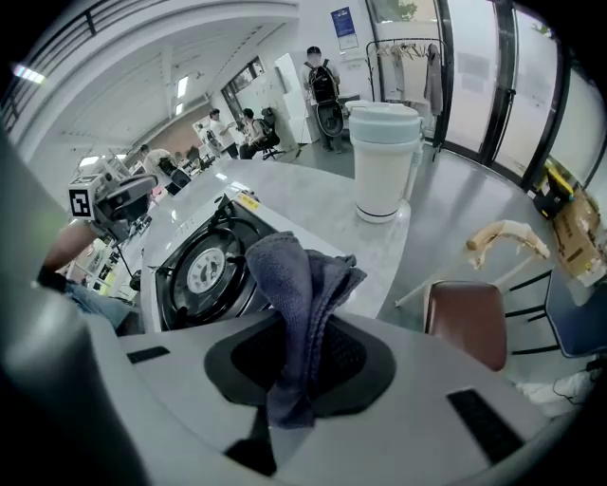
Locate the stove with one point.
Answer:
(205,270)

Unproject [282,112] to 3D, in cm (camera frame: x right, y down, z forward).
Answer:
(-41.9, -243.4, 223.6)

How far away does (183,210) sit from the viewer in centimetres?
53.7

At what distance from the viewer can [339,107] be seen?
5.138 feet

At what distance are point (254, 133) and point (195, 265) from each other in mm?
3255

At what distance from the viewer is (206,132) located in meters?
4.01

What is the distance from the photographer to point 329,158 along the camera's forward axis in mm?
1918

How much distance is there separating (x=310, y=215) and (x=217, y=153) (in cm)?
633.8

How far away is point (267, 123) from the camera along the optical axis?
8.082 ft

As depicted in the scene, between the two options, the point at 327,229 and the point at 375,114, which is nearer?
the point at 375,114

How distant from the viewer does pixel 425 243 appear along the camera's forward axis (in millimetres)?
891

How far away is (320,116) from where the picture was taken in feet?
5.48

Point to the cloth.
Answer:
[298, 284]

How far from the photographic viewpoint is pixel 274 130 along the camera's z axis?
263.4 centimetres

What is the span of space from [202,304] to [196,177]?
1.00 m

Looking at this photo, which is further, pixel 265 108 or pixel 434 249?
pixel 265 108

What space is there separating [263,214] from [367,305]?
0.20 metres

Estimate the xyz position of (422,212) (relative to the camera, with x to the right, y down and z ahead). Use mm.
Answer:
(1038, -232, 1040)

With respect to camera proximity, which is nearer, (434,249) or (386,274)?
(386,274)
